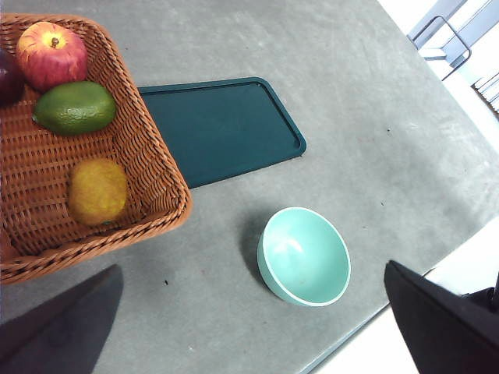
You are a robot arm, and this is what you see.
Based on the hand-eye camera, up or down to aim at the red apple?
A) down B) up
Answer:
B
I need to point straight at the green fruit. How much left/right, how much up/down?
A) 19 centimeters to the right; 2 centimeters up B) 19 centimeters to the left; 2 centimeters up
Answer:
B
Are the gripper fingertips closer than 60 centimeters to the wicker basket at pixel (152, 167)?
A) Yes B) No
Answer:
A
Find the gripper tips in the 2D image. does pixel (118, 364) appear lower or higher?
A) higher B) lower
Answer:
B
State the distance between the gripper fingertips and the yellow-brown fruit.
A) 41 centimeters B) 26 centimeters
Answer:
B
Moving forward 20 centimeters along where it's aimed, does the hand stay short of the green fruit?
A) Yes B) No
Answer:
A
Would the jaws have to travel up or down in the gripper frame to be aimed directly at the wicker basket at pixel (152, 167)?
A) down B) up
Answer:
A
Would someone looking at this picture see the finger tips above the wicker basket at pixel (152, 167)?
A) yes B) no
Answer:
B
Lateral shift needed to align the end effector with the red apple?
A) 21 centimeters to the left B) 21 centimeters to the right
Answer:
A
